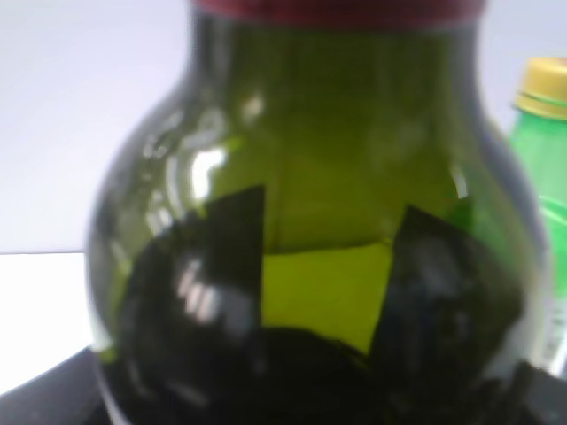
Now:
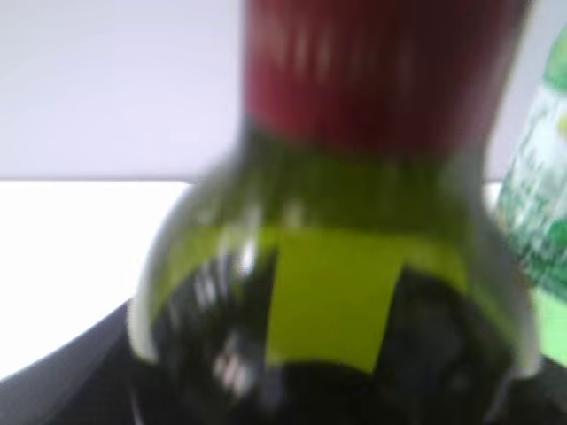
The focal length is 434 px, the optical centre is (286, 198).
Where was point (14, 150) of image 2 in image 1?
[58, 230]
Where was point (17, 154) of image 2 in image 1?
[60, 233]
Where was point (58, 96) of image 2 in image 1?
[96, 188]
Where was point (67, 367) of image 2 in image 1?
on the gripper
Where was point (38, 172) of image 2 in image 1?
[77, 246]
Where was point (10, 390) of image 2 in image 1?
on the gripper
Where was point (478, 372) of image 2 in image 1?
on the gripper
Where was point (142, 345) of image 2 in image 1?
on the gripper
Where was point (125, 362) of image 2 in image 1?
on the gripper
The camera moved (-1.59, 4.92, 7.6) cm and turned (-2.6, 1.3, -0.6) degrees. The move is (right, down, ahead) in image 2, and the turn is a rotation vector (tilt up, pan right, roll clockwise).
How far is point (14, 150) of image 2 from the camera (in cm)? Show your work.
Match in image 1: (58, 230)
Lens distortion: small
With the camera's turn undone = (58, 230) rotated by (2.6, -1.3, 0.6) degrees = (46, 208)
Parallax in y = 208 − 150 = 58 px
Pixels from centre = 208 − 198 = 10 px
Depth = (focal length × move down − pixels from centre × move ahead) ÷ parallax = (434 × 4.92 − 10 × 7.6) ÷ 58 = (2135.28 − 76) ÷ 58 = 2059.28 ÷ 58 = 35.5 cm
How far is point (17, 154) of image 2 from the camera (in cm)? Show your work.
Match in image 1: (60, 233)
Lens distortion: small
With the camera's turn undone = (60, 233) rotated by (2.6, -1.3, 0.6) degrees = (48, 211)
Parallax in y = 211 − 154 = 57 px
Pixels from centre = 211 − 198 = 13 px
Depth = (focal length × move down − pixels from centre × move ahead) ÷ parallax = (434 × 4.92 − 13 × 7.6) ÷ 57 = (2135.28 − 98.8) ÷ 57 = 2036.48 ÷ 57 = 35.7 cm
